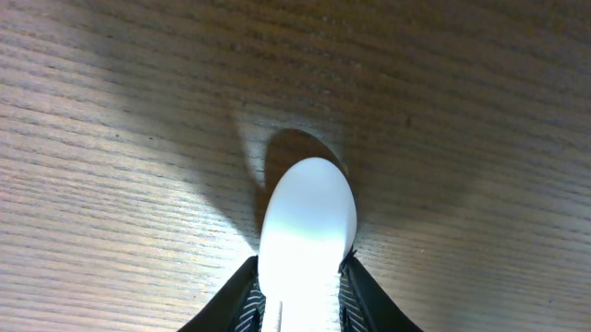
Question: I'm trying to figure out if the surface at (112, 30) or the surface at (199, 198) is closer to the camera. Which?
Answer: The surface at (112, 30)

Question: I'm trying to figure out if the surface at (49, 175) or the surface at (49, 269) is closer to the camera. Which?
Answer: The surface at (49, 175)

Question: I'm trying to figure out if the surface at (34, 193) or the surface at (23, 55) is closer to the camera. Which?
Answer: The surface at (23, 55)

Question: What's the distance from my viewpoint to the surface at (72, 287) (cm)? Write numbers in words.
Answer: Eleven centimetres

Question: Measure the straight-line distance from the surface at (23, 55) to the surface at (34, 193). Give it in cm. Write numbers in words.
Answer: Four centimetres

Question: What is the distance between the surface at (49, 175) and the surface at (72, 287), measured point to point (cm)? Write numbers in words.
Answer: Six centimetres

